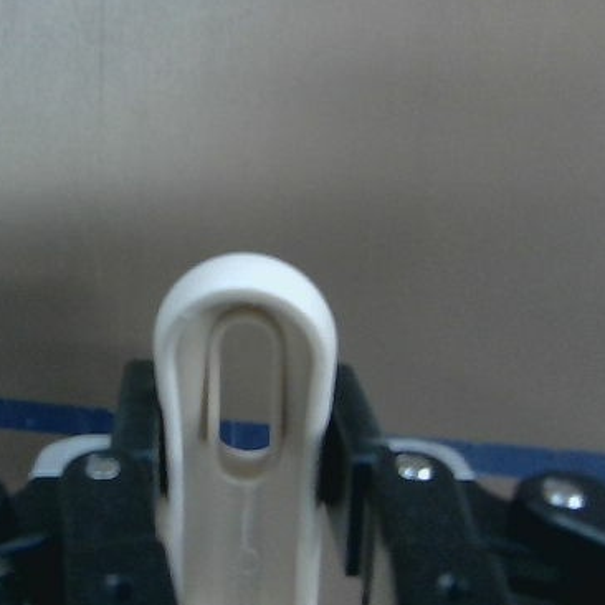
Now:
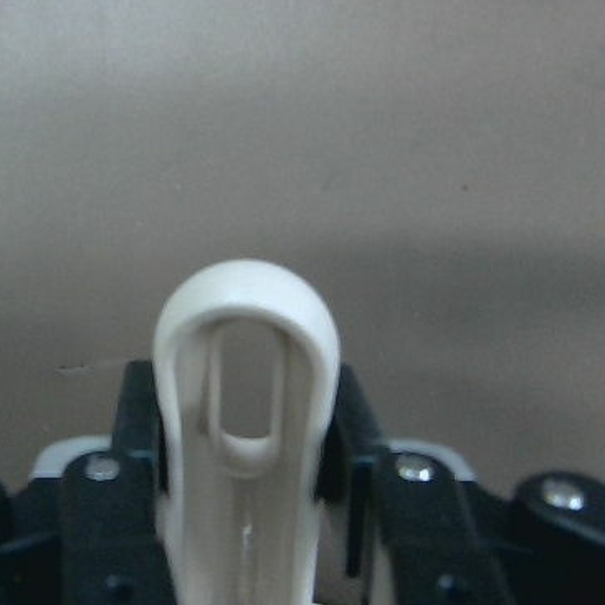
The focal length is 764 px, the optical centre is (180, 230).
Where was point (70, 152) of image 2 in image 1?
out of view
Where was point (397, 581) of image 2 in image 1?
on the gripper
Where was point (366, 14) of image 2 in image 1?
out of view
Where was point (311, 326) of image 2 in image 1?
moved
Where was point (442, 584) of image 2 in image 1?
on the gripper
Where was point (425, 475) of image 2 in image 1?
on the gripper
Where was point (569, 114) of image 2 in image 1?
out of view
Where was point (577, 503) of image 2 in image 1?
on the gripper
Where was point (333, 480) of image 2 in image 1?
on the gripper
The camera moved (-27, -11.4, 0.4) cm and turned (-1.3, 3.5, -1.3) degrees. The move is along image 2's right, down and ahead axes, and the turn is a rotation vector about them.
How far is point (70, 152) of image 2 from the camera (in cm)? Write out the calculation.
Match in image 1: out of view, so can't triangulate
Depth by eye ~ 24.6 cm
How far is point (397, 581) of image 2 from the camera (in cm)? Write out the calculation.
Match in image 1: it moves with the camera, so can't triangulate
Depth by eye ~ 8.2 cm
